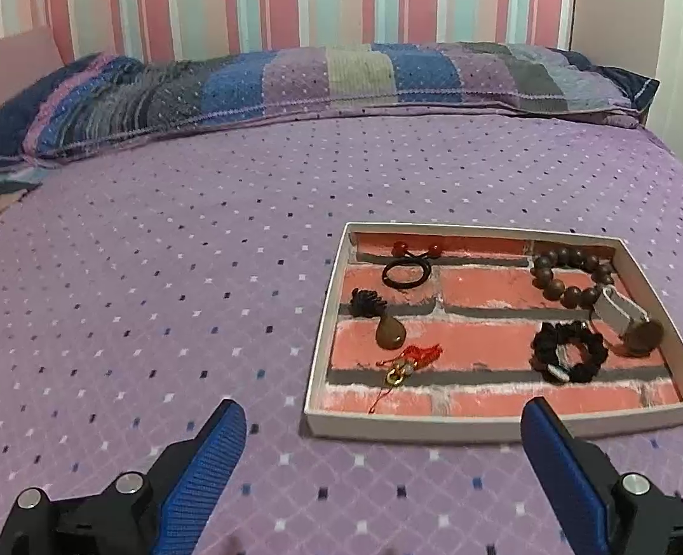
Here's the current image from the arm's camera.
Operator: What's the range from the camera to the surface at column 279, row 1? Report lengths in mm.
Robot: 1232 mm
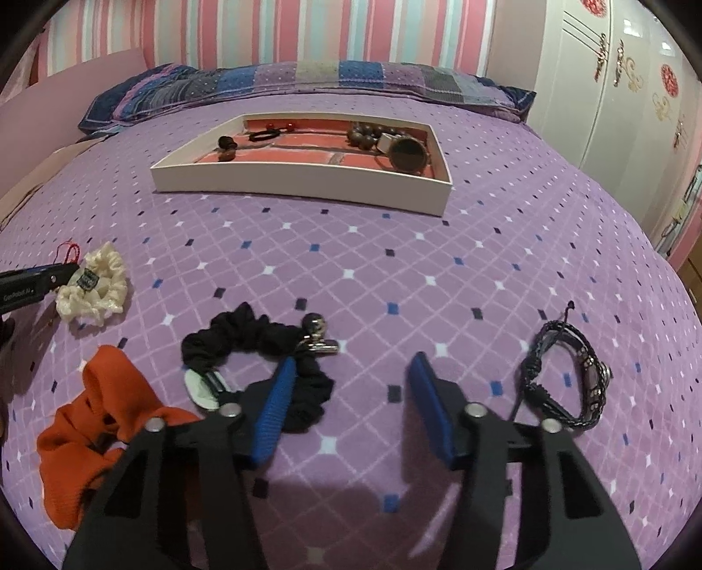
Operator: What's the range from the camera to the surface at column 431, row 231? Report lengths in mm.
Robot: 213 mm
